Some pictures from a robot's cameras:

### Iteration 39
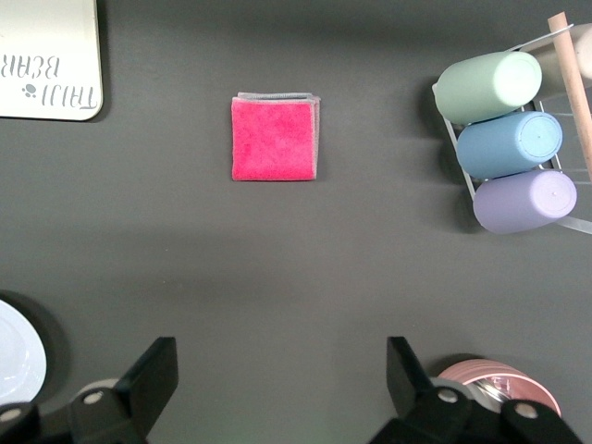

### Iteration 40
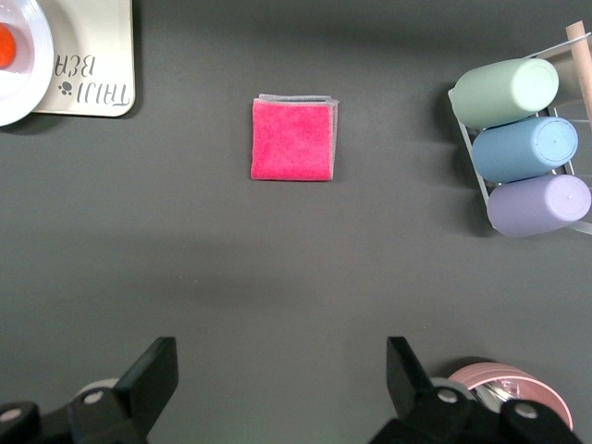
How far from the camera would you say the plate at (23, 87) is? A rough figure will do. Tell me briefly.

That's 20in.

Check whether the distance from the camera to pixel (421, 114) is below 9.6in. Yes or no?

No.

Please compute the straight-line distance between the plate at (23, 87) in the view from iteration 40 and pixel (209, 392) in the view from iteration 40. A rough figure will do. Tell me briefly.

approx 22in

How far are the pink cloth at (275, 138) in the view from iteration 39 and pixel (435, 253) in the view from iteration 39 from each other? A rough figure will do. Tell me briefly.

Just about 12in.

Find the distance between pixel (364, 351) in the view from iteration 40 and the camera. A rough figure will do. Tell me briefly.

The depth is 23in.

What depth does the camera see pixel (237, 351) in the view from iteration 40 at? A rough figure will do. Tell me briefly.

The depth is 24in.

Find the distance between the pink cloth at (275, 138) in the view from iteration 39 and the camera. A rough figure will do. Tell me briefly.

It's about 20in away.

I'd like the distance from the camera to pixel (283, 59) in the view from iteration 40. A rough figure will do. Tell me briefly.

Somewhere near 20in.

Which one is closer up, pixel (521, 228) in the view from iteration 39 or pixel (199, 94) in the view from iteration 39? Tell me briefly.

Closer: pixel (521, 228) in the view from iteration 39

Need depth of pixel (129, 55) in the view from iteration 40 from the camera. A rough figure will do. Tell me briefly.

I'd estimate 20in.

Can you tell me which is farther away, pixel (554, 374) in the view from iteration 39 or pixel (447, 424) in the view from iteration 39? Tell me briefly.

Pixel (554, 374) in the view from iteration 39 is further away.

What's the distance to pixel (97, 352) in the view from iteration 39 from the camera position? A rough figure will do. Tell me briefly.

I'd estimate 23in.

